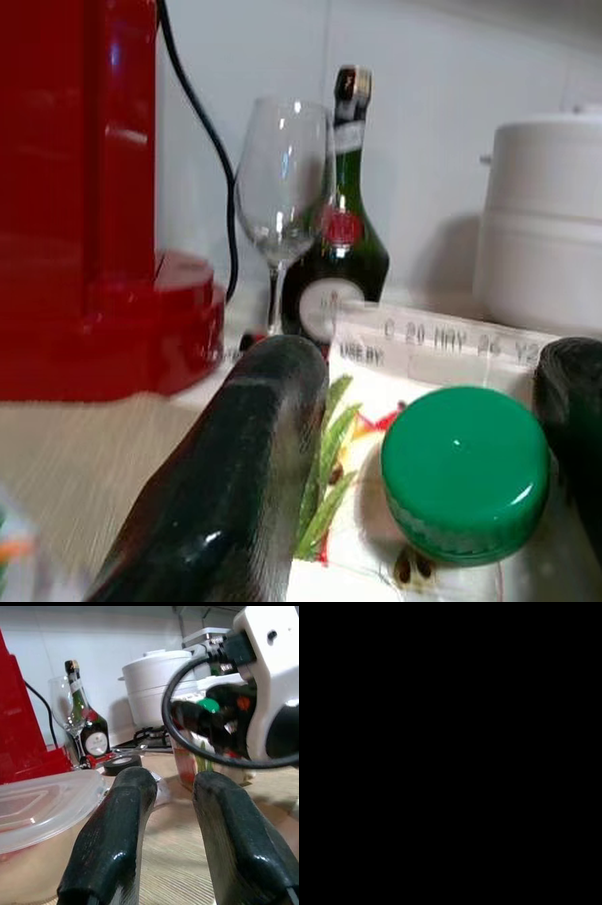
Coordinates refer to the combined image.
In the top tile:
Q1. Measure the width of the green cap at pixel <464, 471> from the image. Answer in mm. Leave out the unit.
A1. 25

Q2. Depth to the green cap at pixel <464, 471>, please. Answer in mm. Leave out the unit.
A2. 82

